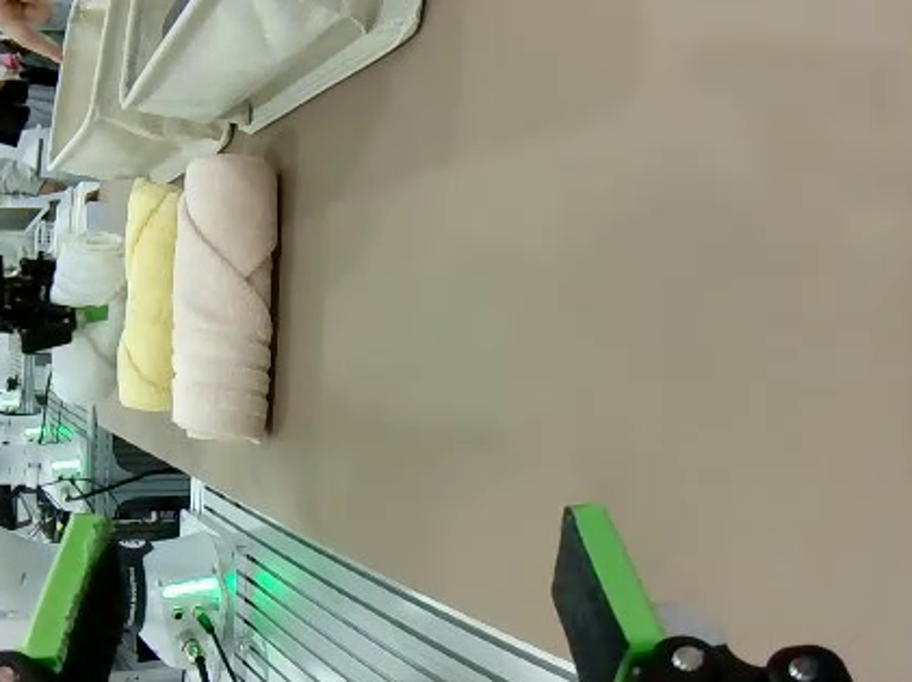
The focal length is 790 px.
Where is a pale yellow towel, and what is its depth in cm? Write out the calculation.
Location: (150, 226)
Opposite edges: (143, 410), (151, 183)
Size in pixels = √((151 - 143)² + (410 - 183)²) = 227 px
True size ≈ 21.4 cm
Distance = focal length · true size / size in pixels = 790 · 21.4 / 227 = 74.5 cm
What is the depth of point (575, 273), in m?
0.33
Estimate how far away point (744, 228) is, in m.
0.25
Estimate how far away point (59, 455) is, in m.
2.12
